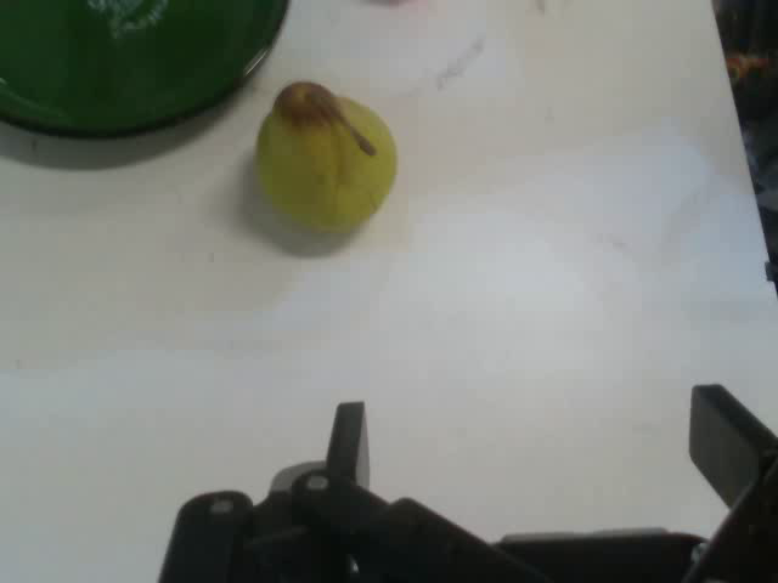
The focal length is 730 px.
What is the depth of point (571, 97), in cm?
48.7
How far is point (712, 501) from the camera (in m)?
0.43
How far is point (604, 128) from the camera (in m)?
0.48
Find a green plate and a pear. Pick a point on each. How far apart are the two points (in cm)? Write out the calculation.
Green plate: pixel (110, 61), depth ≈ 44.3 cm
Pear: pixel (325, 157), depth ≈ 37.0 cm
Gap across the image ≈ 15.2 cm
Depth gap = 44.3 - 37.0 = 7.3 cm
Straight-line distance = √(gap across the image² + depth gap²) = √(15.2² + 7.3²) = 16.9 cm
